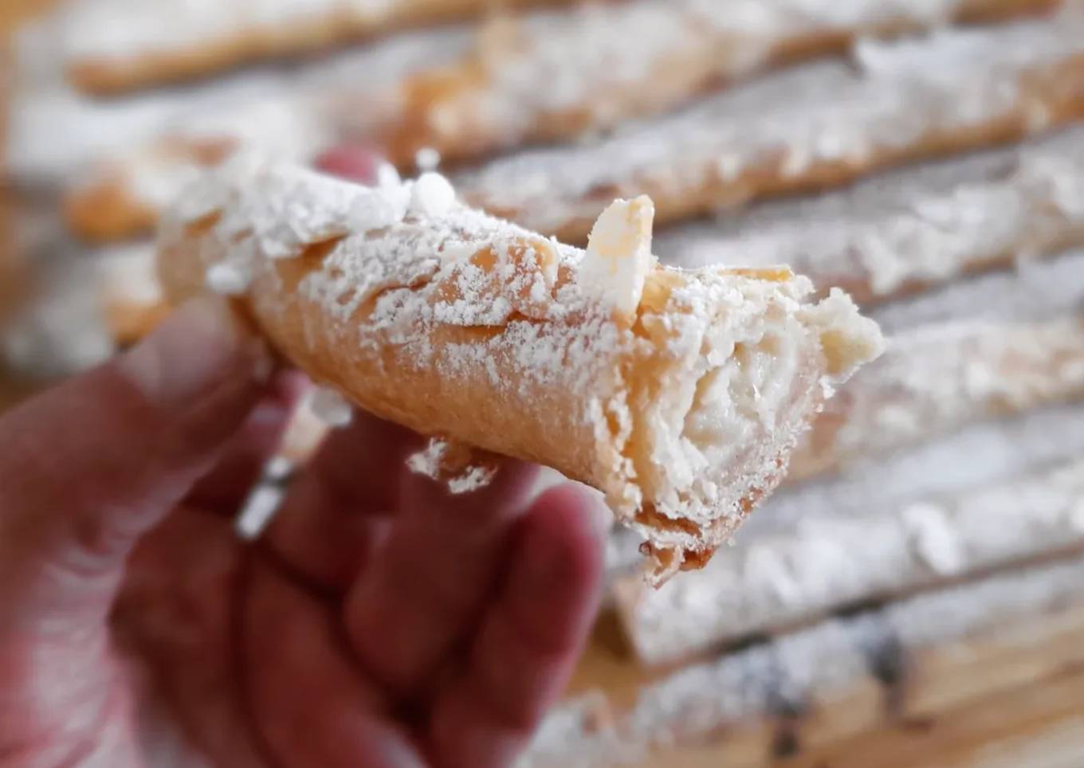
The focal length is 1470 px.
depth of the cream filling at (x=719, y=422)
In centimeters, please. 14.7
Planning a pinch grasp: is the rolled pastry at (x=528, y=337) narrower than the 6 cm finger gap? Yep
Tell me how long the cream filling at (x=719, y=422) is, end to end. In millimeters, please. 23
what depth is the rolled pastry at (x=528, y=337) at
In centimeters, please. 15.3
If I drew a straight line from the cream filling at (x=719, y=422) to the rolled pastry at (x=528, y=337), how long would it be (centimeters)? 2.2
